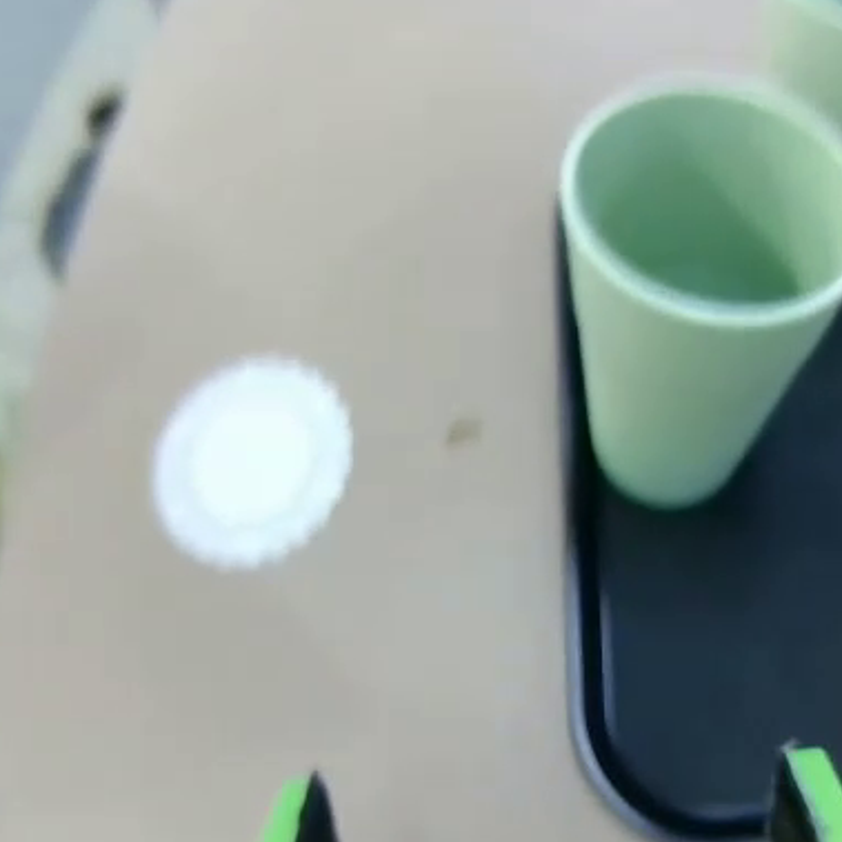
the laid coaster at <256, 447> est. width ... 10.3cm
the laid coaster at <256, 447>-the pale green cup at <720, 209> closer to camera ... the pale green cup
